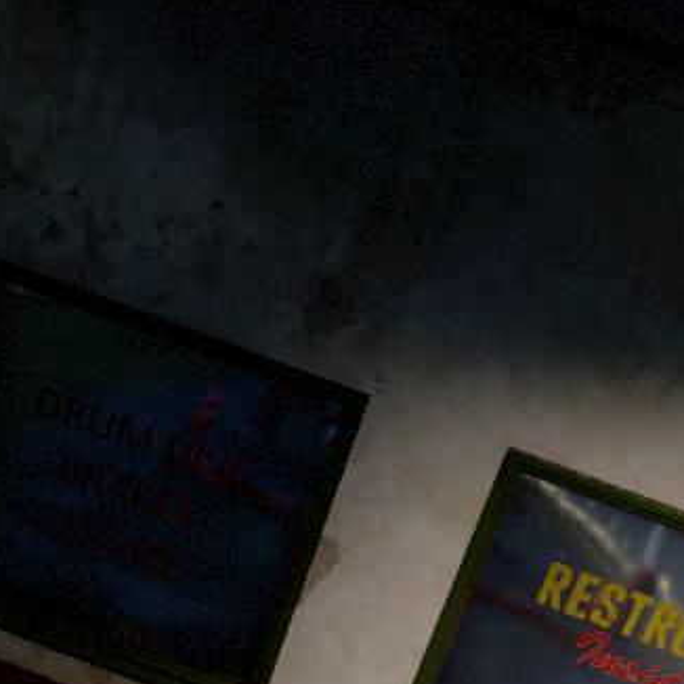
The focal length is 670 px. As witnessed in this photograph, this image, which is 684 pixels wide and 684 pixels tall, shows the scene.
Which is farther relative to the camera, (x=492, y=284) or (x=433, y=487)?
(x=433, y=487)

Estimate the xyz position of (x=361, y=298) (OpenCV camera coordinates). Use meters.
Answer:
(0.09, -0.17, 2.52)

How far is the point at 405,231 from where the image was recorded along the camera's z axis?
243cm

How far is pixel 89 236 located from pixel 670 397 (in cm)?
227

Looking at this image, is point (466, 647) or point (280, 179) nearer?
point (280, 179)

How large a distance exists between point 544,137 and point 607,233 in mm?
407

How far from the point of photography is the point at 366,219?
245 centimetres

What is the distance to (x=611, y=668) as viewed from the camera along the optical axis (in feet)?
8.88

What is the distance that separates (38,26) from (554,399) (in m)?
2.33

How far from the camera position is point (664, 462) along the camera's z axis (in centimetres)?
241

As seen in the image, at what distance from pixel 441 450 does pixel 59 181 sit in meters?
1.77

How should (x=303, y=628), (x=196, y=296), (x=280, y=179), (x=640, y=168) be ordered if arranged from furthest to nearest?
1. (x=303, y=628)
2. (x=196, y=296)
3. (x=280, y=179)
4. (x=640, y=168)

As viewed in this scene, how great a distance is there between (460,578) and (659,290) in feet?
4.45

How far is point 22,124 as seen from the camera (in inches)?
104

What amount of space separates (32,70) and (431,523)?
7.46ft

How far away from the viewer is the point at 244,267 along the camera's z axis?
2.59m

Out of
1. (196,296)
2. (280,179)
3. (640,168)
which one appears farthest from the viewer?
(196,296)

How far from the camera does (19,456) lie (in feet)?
10.0

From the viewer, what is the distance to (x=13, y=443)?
305 cm

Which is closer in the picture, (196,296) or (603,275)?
(603,275)

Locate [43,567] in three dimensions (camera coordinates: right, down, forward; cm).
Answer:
(-128, 97, 317)

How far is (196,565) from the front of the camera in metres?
3.01

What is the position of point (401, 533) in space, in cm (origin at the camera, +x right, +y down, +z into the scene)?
(25, 76, 271)
